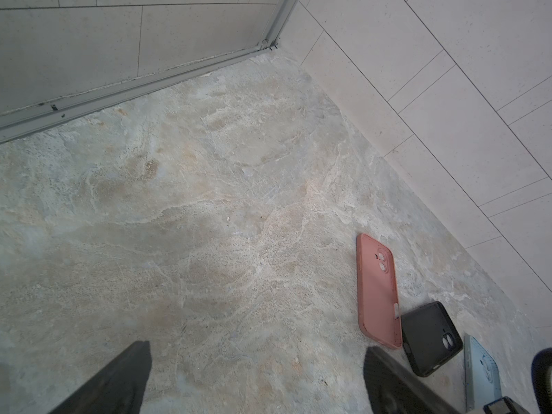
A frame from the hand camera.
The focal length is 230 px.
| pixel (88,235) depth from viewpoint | 18 cm |
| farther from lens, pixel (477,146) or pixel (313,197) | Pixel (477,146) |
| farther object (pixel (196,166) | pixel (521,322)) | Pixel (521,322) |
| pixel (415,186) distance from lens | 64 cm |
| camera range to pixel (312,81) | 58 cm |
